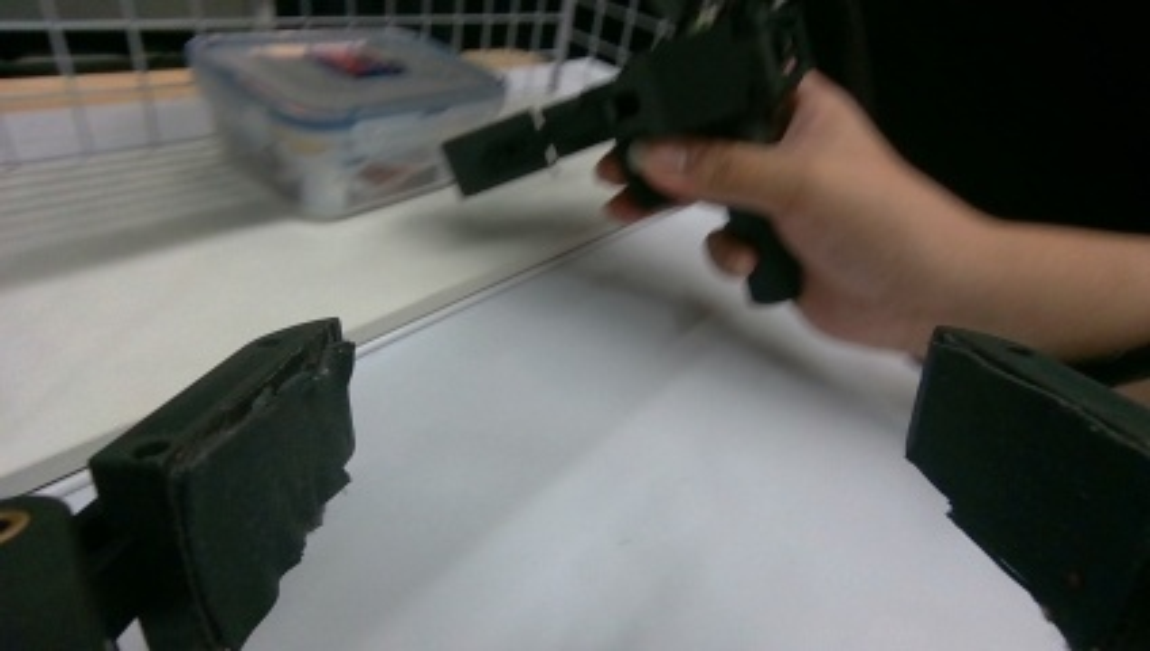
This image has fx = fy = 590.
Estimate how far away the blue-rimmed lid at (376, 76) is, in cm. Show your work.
Real size ≈ 11.9 cm
Endpoints: (232, 81), (492, 73)
Size in the image = sqrt((492 - 232)^2 + (81 - 73)^2) = 260 px
Depth = focal length * real size / size in the image = 590 * 11.9 / 260 = 27.0 cm
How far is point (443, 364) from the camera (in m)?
0.23
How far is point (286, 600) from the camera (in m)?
0.15
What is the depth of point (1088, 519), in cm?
6.5
